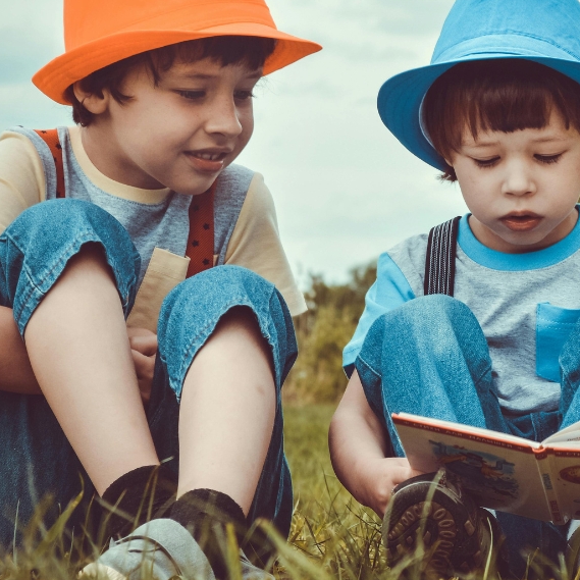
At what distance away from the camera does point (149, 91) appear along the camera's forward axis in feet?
6.86

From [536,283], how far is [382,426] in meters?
0.50

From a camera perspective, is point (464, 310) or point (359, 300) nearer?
point (464, 310)

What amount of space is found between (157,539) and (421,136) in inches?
54.1

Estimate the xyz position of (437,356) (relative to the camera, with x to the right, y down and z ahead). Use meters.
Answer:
(0.29, 0.13, 1.84)

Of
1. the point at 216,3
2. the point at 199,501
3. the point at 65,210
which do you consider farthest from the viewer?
the point at 216,3

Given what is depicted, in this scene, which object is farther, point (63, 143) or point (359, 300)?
point (359, 300)

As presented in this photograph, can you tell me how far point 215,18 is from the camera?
205 cm

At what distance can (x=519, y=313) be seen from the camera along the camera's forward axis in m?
2.14

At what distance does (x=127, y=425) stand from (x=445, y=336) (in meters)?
0.65

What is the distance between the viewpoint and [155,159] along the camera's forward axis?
210 centimetres

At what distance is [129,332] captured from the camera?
2.03 m

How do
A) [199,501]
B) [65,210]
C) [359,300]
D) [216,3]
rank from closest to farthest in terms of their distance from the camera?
[199,501]
[65,210]
[216,3]
[359,300]

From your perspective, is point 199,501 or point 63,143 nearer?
point 199,501

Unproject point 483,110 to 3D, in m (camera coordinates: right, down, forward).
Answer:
(0.44, -0.41, 2.08)

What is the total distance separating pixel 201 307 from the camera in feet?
5.49

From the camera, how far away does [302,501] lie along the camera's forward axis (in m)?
3.06

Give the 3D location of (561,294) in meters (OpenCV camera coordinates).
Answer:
(0.63, 0.01, 2.14)

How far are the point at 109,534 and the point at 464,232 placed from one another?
1130mm

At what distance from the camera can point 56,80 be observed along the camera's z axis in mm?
2180

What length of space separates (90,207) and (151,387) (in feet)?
1.30

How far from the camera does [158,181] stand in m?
2.24

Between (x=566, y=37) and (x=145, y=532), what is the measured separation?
4.86ft
